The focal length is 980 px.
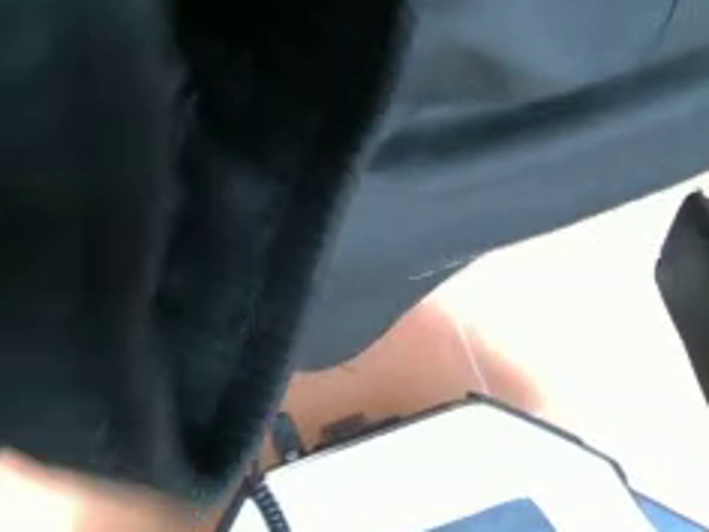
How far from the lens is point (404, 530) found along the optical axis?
968mm

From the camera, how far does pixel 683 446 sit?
1.250m

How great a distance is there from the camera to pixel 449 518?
3.200 ft

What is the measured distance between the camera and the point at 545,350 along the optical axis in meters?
1.257

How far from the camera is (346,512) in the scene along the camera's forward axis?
96.5 centimetres

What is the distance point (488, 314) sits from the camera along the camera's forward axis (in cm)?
125.8

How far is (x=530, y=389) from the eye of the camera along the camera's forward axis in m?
1.246
